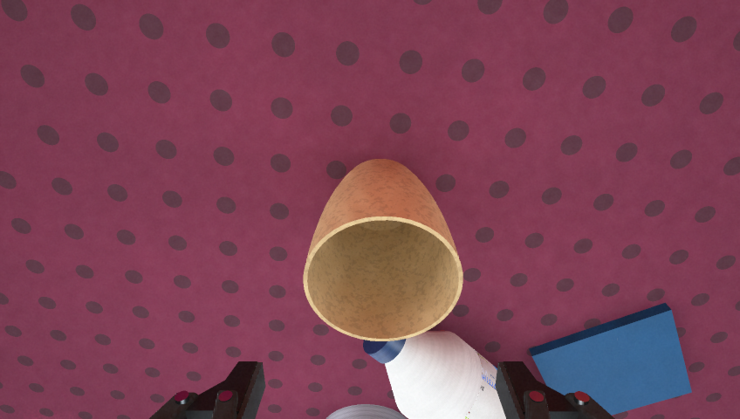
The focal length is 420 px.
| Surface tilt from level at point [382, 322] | 89 deg |
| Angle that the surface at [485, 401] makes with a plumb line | 42 deg |
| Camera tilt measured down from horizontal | 60 deg |
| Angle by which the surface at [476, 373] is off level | 70 deg |
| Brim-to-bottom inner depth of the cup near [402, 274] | 8.7 cm |
